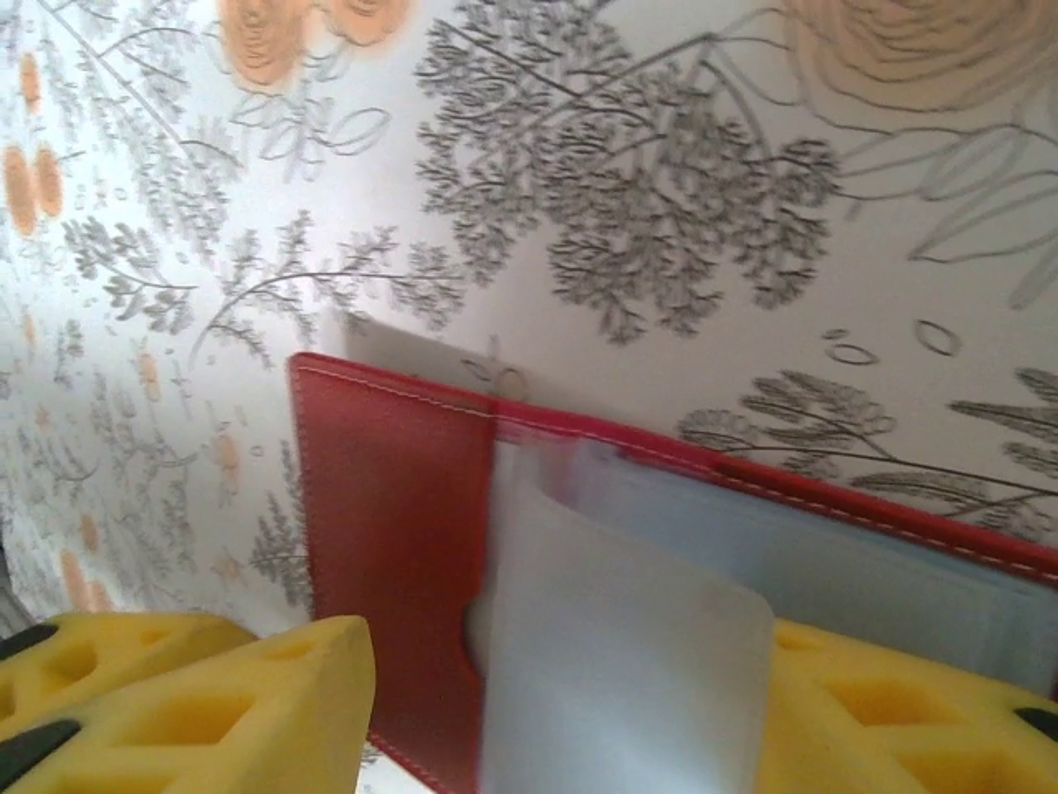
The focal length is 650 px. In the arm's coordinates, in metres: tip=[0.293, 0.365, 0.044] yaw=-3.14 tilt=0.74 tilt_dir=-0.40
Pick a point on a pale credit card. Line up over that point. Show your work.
Pale credit card: pixel (629, 662)
Going straight down, the gripper lands at: (618, 591)
Offset right in the picture ≈ 0.003 m
Offset up in the picture ≈ -0.012 m
Picture right, in the arm's axes = (cos(yaw), sin(yaw)) = (cos(-3.14), sin(-3.14)) = (-1.000, -0.002)
Picture up, in the arm's axes = (-sin(yaw), cos(yaw)) = (0.002, -1.000)
Move = offset right × picture right + offset up × picture up = 0.003 × (-1.000, -0.002) + (-0.012) × (0.002, -1.000) = (-0.003, 0.012) m
New position = tip + move = (0.293, 0.365) + (-0.003, 0.012) = (0.290, 0.377) m
Length of the move = √((-0.003)² + 0.012²) = 0.012 m
Already lined up (within 0.02 m)? 0.012 < 0.02, so yes
